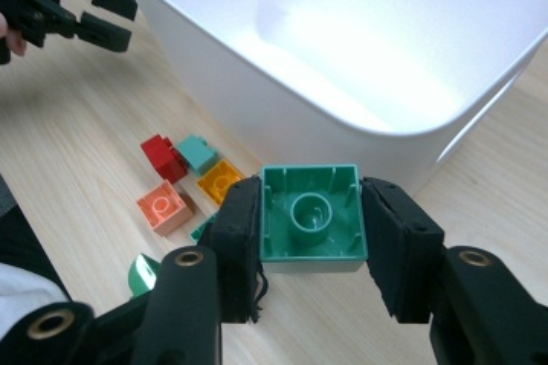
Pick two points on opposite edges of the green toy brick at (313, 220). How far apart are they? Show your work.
Actual size ≈ 3.2 cm
Opposite edges: (313, 165), (313, 271)
Size in pixels = 271 - 165 = 106 px
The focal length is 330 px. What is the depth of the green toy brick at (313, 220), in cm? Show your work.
Distance from the camera = focal length · actual size / size in pixels = 330 · 3.2 / 106 = 10.0 cm
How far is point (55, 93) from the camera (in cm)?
36.5
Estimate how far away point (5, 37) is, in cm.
29.9
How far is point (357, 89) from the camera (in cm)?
32.4
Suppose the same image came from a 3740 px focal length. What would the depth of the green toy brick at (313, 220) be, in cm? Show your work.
Distance from the camera = focal length · actual size / size in pixels = 3740 · 3.2 / 106 = 112.9 cm
